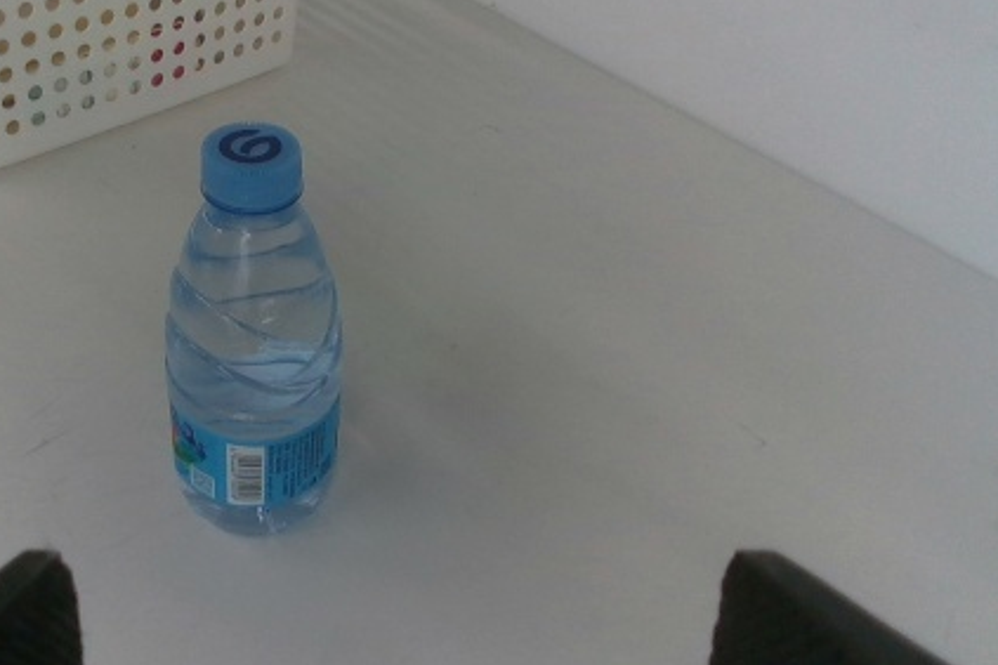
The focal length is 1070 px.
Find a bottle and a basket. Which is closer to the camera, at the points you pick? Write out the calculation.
Bottle: pixel (258, 338), depth ≈ 34.9 cm
Basket: pixel (53, 20), depth ≈ 55.1 cm
Comparison: 34.9 < 55.1
Answer: bottle
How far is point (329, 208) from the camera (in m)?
0.580
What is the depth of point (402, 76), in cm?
68.9
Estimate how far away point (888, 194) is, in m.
0.601
